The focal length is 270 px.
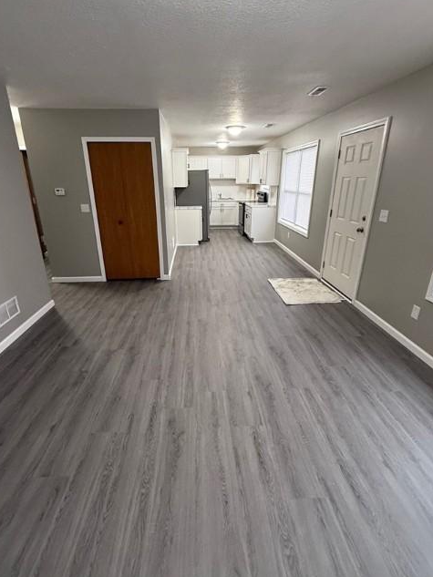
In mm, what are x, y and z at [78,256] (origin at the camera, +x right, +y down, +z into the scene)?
(-2183, -512, 4133)

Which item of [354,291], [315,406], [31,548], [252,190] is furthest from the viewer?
[252,190]

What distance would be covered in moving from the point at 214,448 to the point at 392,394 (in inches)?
56.5

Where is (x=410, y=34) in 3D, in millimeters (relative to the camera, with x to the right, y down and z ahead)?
(1311, -1728, 1817)

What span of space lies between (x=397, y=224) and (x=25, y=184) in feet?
13.2

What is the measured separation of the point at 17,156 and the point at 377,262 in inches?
163

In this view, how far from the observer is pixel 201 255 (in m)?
5.73

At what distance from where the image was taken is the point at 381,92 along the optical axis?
290cm

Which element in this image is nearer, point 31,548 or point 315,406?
point 31,548

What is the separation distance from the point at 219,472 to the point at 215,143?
7351mm

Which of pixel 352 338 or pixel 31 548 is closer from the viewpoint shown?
pixel 31 548

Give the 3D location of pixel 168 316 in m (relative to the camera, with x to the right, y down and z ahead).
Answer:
(-0.59, 0.33, 3.23)

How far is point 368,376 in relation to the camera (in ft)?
7.51

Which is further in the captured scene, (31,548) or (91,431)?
(91,431)

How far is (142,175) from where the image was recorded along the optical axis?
3831 mm

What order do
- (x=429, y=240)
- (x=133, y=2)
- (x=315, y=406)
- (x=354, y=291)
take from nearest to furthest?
(x=133, y=2) < (x=315, y=406) < (x=429, y=240) < (x=354, y=291)

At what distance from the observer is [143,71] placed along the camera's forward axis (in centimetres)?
232

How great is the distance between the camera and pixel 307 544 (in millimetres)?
1235

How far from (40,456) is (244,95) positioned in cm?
382

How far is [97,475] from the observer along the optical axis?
149 centimetres

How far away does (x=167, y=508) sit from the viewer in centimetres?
135

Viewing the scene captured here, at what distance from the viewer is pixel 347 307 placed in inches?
138

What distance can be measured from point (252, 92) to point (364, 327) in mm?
2916
